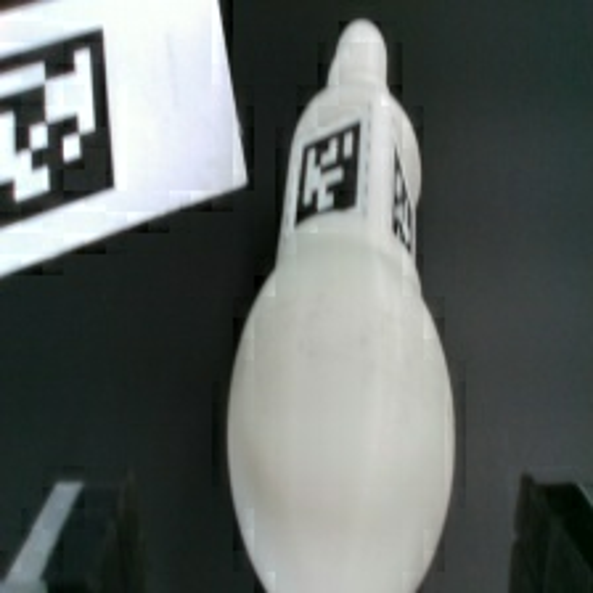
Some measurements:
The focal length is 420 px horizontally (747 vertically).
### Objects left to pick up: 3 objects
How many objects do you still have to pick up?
I still have 3 objects to pick up.

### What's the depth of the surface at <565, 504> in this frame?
7.5 centimetres

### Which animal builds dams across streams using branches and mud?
Beavers build dams from branches and mud.

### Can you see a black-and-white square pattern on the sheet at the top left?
Yes, there is a black-and-white square pattern on it.

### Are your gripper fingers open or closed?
Open, with the fingers apart

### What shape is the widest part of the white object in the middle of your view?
It is rounded, like an egg.

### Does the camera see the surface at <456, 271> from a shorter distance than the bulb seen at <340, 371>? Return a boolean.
false

